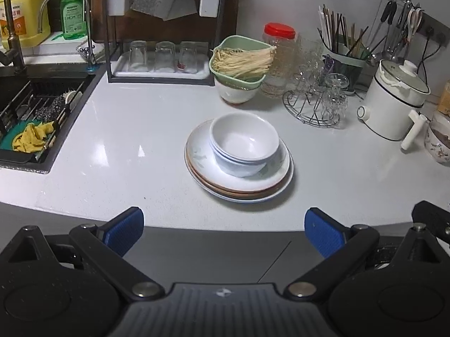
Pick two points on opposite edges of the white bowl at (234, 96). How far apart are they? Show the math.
Physical size ≈ 8.5 cm
Edges: (217, 90), (252, 97)
Size in pixels = √((252 - 217)² + (97 - 90)²) = 36 px
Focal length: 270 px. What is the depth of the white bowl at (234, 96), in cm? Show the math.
Distance = focal length · physical size / size in pixels = 270 · 8.5 / 36 = 63.8 cm
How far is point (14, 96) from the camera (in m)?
0.638
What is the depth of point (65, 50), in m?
0.761
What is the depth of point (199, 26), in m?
0.675
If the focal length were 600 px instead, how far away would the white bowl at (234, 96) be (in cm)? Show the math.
Distance = focal length · physical size / size in pixels = 600 · 8.5 / 36 = 141.7 cm
